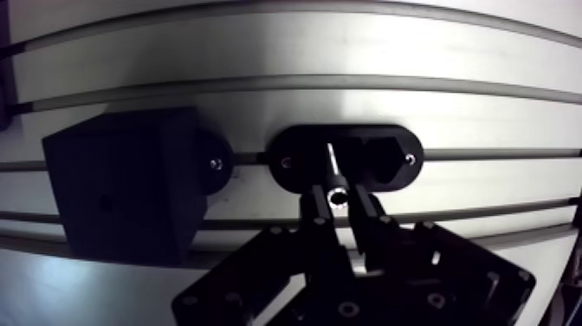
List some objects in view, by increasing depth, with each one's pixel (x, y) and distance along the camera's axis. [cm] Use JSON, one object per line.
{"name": "black plastic box", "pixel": [126, 186], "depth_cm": 15.5}
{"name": "black oval mounting plate", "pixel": [379, 158], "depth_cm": 18.9}

